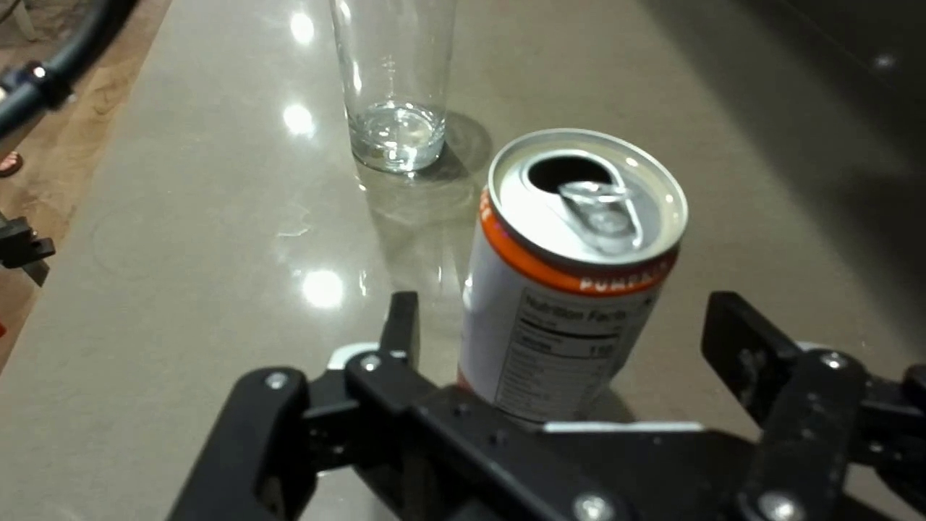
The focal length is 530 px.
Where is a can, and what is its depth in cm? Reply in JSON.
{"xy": [568, 282], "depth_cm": 13.9}
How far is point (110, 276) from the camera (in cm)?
27.3
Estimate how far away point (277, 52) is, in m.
0.427
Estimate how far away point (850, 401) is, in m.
0.090
